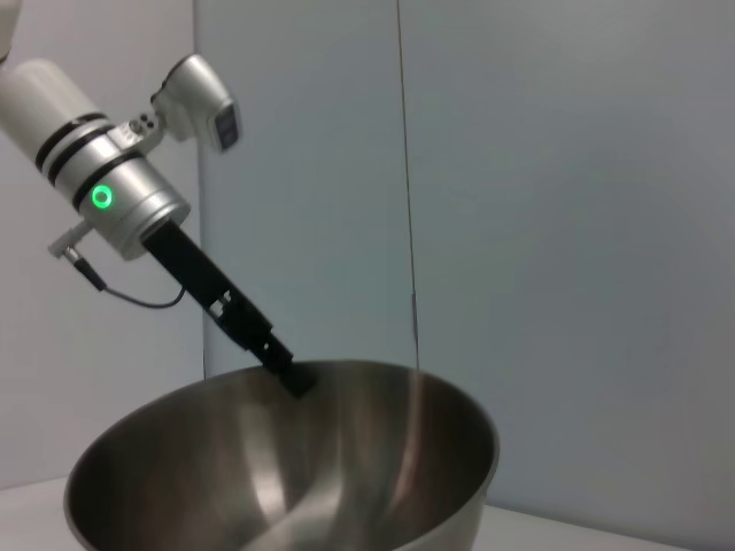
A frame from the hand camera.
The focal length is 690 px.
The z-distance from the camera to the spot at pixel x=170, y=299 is 0.950 metres.
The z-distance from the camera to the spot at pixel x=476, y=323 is 0.669 metres.
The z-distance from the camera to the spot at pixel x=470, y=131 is 0.671 metres.
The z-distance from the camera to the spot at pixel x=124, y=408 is 0.897 metres.
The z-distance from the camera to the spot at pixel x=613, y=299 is 0.572 metres.
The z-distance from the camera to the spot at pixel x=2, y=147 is 0.792 metres.
